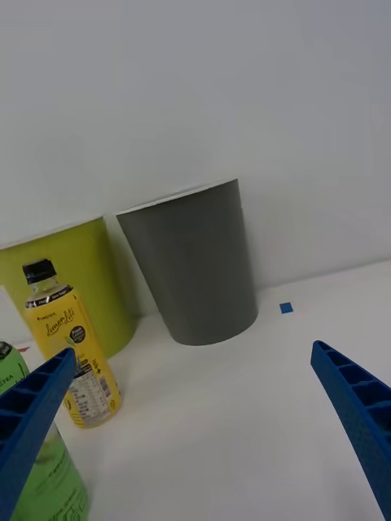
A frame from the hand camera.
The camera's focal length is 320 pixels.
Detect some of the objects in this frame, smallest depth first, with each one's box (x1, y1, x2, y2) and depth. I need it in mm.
green bottle: [0, 341, 88, 521]; 247 mm
yellow bottle: [23, 259, 121, 428]; 347 mm
gray bin: [116, 180, 257, 345]; 441 mm
yellow-green bin: [0, 218, 135, 357]; 491 mm

